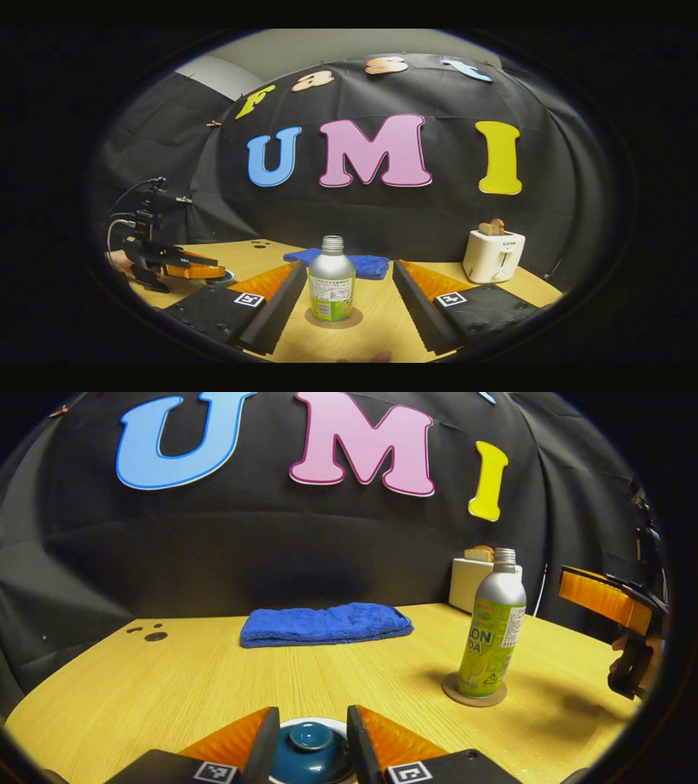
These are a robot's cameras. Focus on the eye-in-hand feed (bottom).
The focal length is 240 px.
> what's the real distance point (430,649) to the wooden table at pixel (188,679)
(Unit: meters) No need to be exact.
0.37 meters.
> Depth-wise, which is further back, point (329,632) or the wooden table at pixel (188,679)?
Point (329,632).
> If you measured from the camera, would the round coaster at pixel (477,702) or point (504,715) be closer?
Point (504,715).
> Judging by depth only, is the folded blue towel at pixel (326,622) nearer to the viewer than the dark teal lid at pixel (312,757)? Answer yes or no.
No.
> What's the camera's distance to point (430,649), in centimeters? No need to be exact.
37 centimeters.
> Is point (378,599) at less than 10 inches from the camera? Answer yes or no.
No.
